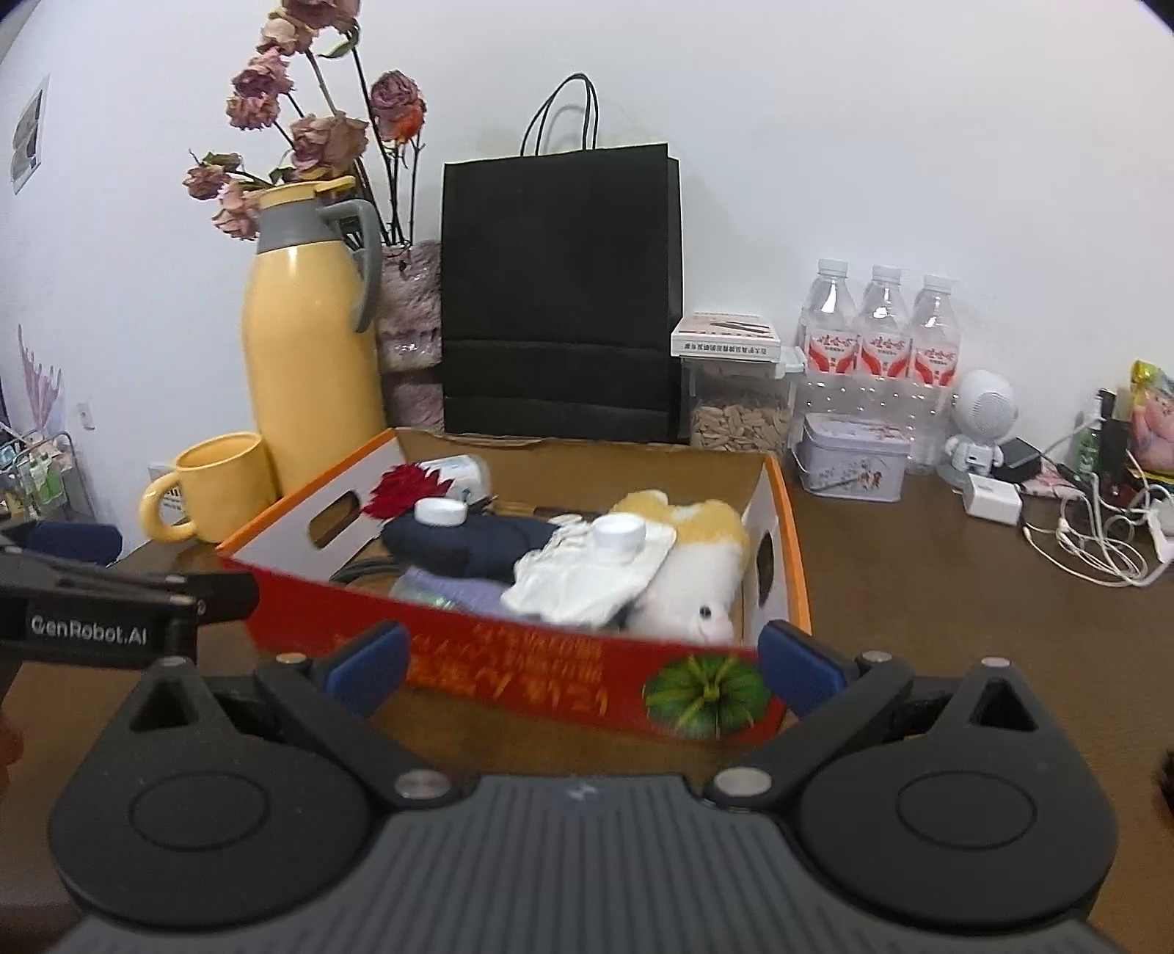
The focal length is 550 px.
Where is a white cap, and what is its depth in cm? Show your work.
Position in the image: (434, 511)
Edges: (414, 512), (467, 512)
Span in the image = 467 - 414 = 53 px
Actual span: about 3.1 cm
Distance = focal length * actual span / span in the image = 550 * 3.1 / 53 = 32.2 cm
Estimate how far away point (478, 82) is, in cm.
53.9
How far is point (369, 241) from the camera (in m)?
0.423
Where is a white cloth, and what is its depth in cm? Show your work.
Position in the image: (569, 581)
Edges: (514, 573), (655, 574)
Span in the image = sqrt((655 - 514)^2 + (574 - 573)^2) = 141 px
Actual span: about 8.0 cm
Distance = focal length * actual span / span in the image = 550 * 8.0 / 141 = 31.2 cm
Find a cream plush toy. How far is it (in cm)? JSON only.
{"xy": [687, 604], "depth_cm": 29.2}
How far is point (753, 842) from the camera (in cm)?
4.5
